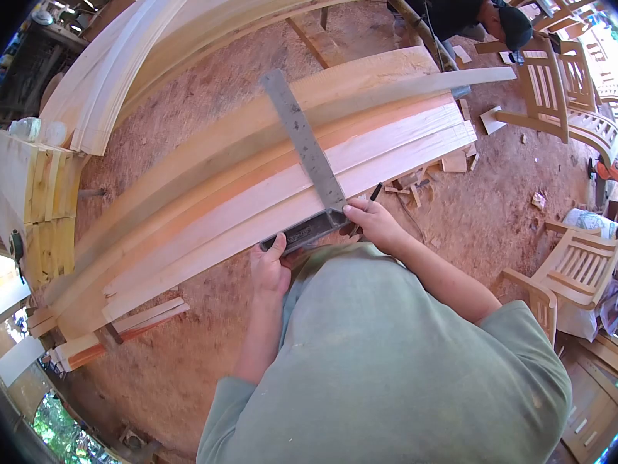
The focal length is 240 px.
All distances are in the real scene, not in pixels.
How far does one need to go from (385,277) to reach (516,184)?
170.8cm

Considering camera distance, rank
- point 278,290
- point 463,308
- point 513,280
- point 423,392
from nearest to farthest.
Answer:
point 423,392
point 463,308
point 278,290
point 513,280

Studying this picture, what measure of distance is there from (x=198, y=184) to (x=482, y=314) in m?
0.614

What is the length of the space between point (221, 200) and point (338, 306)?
0.321 metres

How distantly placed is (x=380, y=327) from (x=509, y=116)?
1.863 meters

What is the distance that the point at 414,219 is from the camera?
135.0cm

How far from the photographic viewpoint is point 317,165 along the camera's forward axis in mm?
440

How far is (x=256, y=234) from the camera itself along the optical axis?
46.4 cm

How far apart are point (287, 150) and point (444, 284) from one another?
401mm

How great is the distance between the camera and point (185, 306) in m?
1.382

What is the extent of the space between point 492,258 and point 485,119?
1.002 metres

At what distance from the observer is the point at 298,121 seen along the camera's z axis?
418mm

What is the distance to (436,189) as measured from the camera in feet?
4.213

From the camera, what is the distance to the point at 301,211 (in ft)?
1.508

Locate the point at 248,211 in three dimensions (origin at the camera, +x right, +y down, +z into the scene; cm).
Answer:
(-12.1, -4.1, 46.1)

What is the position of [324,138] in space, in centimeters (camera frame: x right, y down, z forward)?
(3.3, -20.2, 48.6)

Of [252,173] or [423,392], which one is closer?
[423,392]

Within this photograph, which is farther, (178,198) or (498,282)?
(498,282)

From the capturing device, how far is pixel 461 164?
48.01 inches

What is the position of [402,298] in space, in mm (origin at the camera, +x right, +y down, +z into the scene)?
(128, 91, 301)

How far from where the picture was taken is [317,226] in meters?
0.465

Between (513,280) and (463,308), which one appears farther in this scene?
(513,280)

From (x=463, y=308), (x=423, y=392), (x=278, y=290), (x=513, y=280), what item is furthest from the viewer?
(x=513, y=280)
